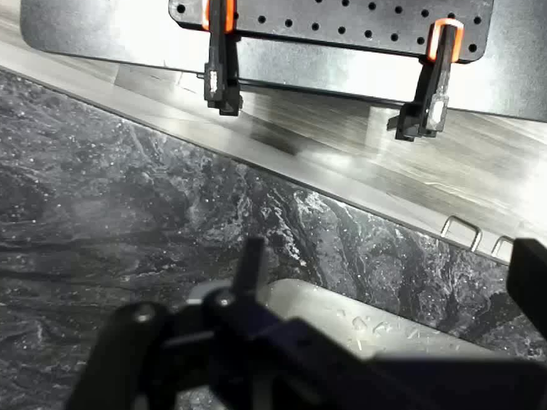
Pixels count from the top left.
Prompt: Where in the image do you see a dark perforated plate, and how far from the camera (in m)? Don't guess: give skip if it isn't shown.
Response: 328,12, 0.341 metres

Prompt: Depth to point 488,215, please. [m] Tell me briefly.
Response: Estimated at 0.507 metres.

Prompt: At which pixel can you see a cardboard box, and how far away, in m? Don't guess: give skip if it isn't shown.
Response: skip

